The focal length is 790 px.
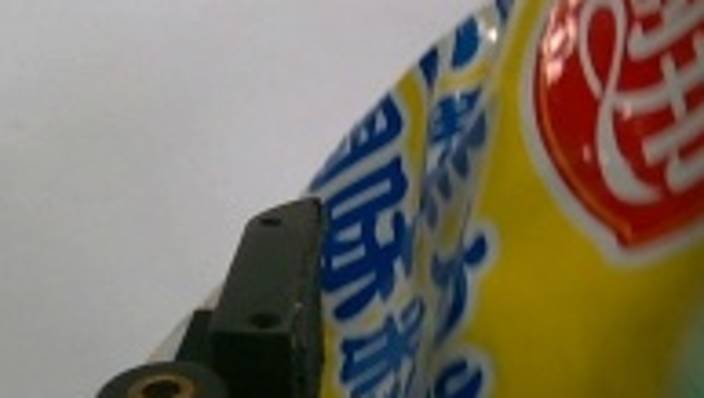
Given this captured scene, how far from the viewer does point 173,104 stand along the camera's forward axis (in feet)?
0.90

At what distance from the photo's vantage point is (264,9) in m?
0.32

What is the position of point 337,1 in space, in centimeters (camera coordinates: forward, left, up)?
(34.3, 0.6, 8.3)

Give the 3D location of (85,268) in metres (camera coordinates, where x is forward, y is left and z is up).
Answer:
(0.226, 0.076, -0.020)

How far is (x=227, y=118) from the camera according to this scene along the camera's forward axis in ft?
0.92

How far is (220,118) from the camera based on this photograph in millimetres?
279

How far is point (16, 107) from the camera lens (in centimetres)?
24.9

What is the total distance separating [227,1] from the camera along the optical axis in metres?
0.32

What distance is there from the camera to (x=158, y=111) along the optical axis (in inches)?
10.64

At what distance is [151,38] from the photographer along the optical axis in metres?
0.29

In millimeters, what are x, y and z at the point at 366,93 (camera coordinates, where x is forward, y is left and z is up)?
(316, -6, 41)

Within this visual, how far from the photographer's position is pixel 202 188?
0.26 meters

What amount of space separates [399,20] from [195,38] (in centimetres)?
9.7
